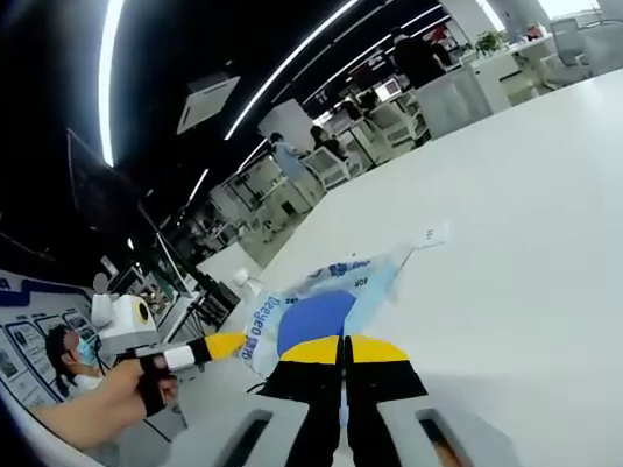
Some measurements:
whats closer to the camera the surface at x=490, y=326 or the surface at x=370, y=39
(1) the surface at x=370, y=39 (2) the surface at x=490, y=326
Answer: (2)
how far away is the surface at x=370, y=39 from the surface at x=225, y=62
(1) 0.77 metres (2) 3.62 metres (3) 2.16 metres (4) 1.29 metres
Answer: (2)
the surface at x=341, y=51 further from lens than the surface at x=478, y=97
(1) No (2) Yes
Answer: (2)
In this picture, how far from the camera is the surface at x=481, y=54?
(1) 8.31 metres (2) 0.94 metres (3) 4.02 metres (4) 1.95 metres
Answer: (4)
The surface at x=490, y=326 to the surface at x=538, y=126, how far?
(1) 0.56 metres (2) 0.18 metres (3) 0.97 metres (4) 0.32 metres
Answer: (1)
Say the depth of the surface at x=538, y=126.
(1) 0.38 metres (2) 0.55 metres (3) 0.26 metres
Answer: (1)
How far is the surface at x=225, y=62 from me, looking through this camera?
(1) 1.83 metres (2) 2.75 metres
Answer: (2)
